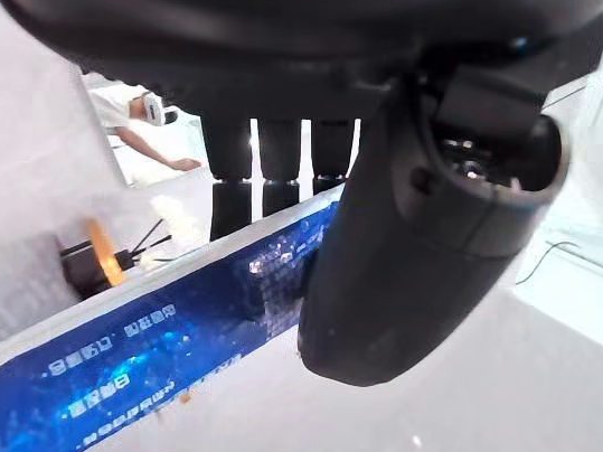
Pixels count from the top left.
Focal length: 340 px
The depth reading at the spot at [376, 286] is 0.067 meters.
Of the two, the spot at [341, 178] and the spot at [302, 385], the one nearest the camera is the spot at [341, 178].
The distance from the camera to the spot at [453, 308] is 0.066 meters.
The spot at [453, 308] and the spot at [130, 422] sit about 0.084 meters from each other.
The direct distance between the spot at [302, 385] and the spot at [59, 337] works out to 0.850 meters.
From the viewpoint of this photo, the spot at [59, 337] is 0.077 meters away.
